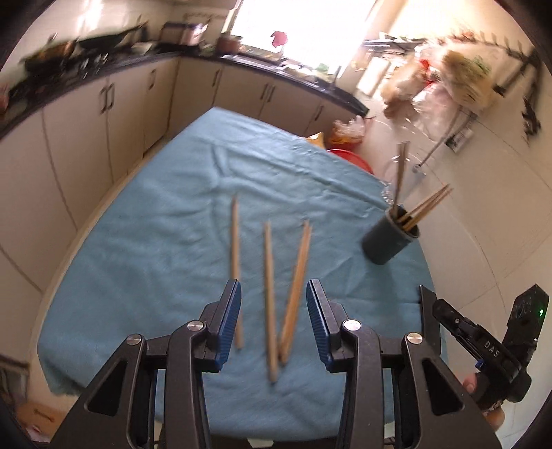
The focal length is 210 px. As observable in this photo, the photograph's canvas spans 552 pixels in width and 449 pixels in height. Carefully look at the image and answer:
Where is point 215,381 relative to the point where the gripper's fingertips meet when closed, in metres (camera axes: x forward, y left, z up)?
(0.038, 0.059, -0.118)

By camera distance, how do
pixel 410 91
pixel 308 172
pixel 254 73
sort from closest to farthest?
pixel 308 172 → pixel 410 91 → pixel 254 73

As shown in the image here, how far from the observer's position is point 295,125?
56.45 inches

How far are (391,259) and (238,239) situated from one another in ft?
1.100

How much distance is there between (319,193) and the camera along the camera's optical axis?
0.458 meters

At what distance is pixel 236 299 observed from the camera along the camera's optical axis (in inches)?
4.12

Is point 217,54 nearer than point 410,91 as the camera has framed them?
No

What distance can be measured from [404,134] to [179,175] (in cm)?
103.9

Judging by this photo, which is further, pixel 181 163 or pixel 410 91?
pixel 410 91

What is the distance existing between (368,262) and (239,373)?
1.004ft

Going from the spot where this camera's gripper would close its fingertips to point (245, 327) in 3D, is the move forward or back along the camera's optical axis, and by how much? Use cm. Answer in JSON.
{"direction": "forward", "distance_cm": 9.2}

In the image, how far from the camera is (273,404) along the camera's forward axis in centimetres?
16.9

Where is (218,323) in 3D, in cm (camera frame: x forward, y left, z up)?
(8.0, 2.3, -3.9)

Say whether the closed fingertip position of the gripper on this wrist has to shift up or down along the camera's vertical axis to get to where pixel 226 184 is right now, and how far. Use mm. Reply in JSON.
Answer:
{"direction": "up", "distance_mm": 116}

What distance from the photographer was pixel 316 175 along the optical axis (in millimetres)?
500

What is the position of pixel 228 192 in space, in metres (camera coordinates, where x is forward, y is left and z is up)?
(0.351, 0.077, 0.064)

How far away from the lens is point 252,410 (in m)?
0.159

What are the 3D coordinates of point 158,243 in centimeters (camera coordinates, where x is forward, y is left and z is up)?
(24.3, 14.8, -1.7)

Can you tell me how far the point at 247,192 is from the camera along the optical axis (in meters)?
0.370

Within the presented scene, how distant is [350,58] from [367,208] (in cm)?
172.6

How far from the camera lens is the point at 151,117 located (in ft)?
3.742

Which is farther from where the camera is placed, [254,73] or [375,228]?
[254,73]

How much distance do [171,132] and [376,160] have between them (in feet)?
5.202

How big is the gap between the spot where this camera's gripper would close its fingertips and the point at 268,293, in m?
0.137

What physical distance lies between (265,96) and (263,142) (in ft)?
3.463

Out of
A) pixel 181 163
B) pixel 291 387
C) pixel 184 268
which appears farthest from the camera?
pixel 181 163

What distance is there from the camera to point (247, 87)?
1.239m
